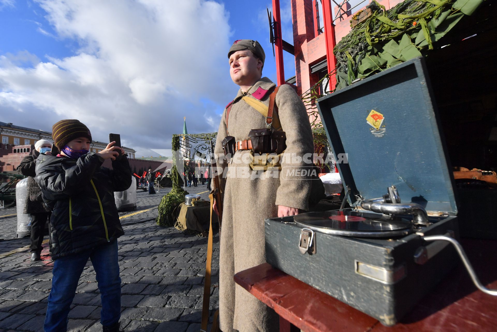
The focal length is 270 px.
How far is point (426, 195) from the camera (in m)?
0.939
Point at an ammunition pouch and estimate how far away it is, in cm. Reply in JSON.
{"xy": [267, 141], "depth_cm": 116.5}
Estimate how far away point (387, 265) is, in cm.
57.3
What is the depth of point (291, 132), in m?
1.138
